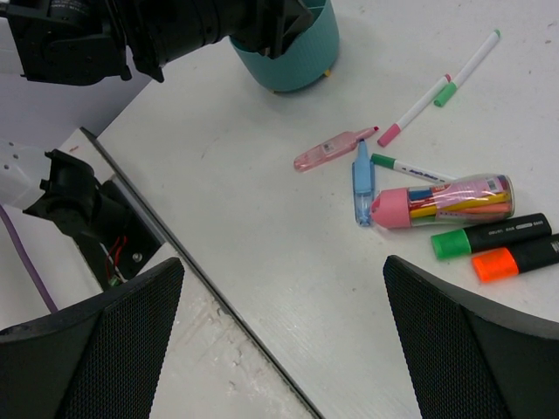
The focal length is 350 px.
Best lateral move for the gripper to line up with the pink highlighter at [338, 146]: right.
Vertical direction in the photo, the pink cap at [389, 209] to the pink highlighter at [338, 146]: up.
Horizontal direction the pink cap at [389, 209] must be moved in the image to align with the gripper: left.
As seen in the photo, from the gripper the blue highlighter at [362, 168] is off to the right.
